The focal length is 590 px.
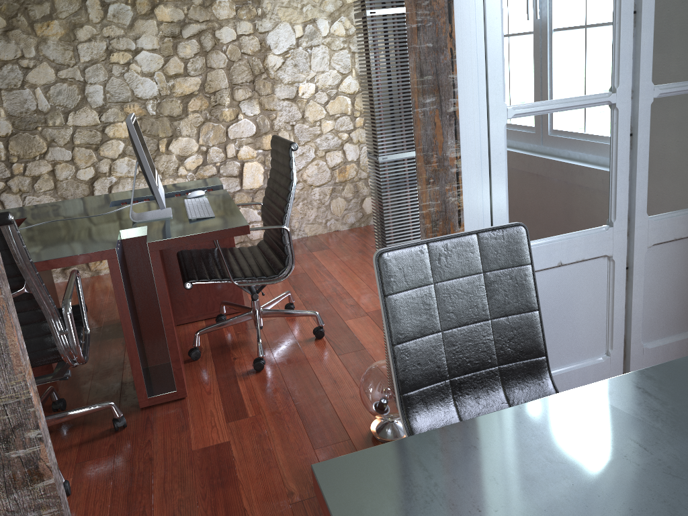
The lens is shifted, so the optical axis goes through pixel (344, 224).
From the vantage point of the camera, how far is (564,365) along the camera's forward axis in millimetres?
2137

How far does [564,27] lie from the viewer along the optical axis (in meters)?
1.82

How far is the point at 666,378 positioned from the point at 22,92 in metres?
4.15

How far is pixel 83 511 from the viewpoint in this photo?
200 centimetres

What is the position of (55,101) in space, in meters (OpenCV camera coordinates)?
(-1.98, -0.85, 4.09)

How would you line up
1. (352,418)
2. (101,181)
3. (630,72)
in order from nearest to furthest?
(630,72)
(352,418)
(101,181)

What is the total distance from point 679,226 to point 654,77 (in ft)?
1.80

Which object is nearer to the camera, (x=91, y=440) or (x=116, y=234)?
(x=91, y=440)

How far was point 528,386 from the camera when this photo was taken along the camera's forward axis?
1547 millimetres

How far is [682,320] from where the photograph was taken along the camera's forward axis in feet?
7.42

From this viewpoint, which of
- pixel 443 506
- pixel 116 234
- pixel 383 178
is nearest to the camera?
pixel 443 506

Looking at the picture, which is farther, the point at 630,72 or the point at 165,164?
the point at 165,164

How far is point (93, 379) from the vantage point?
289 cm

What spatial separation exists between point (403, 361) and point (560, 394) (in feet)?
1.23

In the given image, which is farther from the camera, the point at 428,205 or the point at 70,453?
the point at 70,453

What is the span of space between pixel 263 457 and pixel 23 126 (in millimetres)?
3074

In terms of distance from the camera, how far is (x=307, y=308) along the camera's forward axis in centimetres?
345

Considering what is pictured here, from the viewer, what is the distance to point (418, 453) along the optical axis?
1104mm

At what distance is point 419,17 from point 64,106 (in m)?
3.27

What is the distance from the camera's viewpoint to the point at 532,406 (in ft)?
3.97

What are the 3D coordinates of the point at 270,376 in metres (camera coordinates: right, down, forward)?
(-0.34, 0.70, 2.75)

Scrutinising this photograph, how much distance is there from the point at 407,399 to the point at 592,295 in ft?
3.22

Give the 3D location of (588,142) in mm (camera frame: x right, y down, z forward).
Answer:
(800, -270, 1943)
